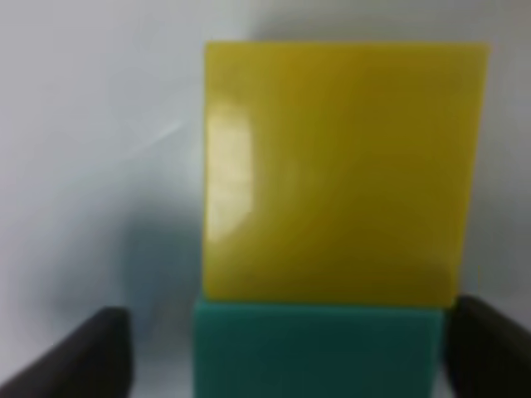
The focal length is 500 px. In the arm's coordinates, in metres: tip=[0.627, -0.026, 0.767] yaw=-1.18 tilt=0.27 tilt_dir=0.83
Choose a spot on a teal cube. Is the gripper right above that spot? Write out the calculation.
Teal cube: at (315, 348)
Going straight down, the gripper lands at: (277, 325)
Gap right in the image ≈ 0.009 m
Gap up in the image ≈ 0.005 m (measured parallel to the ground, though from here the point appears below the landing spot)
Image right, in the arm's axes = (cos(yaw), sin(yaw)) = (cos(-1.18), sin(-1.18)) = (0.381, -0.925)
Image up, in the arm's axes = (-sin(yaw), cos(yaw)) = (0.925, 0.381)
Move = gap right × image right + gap up × image up = 0.009 × (0.381, -0.925) + 0.005 × (0.925, 0.381) = (0.008, -0.006) m
Target = tip + move = (0.627, -0.026) + (0.008, -0.006) = (0.635, -0.032) m
Distance to move = √(0.008² + (-0.006)²) = 0.010 m
Lined up (within 0.02 m)? 0.010 < 0.02, so yes
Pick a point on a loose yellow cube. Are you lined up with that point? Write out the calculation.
Loose yellow cube: at (340, 174)
Going straight down, the gripper lands at: (277, 325)
Gap right in the image ≈ 0.013 m
Gap up in the image ≈ 0.039 m
Image right, in the arm's axes = (cos(yaw), sin(yaw)) = (cos(-1.18), sin(-1.18)) = (0.381, -0.925)
Image up, in the arm's axes = (-sin(yaw), cos(yaw)) = (0.925, 0.381)
Move = gap right × image right + gap up × image up = 0.013 × (0.381, -0.925) + 0.039 × (0.925, 0.381) = (0.041, 0.003) m
Target = tip + move = (0.627, -0.026) + (0.041, 0.003) = (0.668, -0.023) m
Distance to move = √(0.041² + 0.003²) = 0.041 m
Lined up (within 0.02 m)? 0.041 ≥ 0.02, so no
